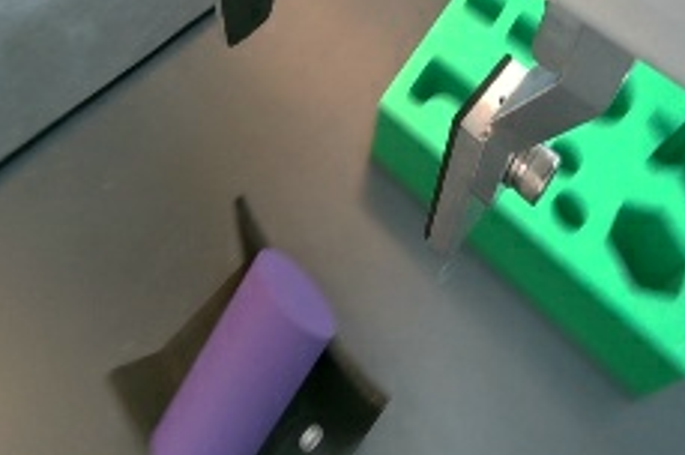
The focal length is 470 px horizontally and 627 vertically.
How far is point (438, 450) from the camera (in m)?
0.30
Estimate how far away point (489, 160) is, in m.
0.10
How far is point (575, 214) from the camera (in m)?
0.32
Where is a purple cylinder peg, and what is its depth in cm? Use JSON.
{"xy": [273, 330], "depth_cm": 21.9}
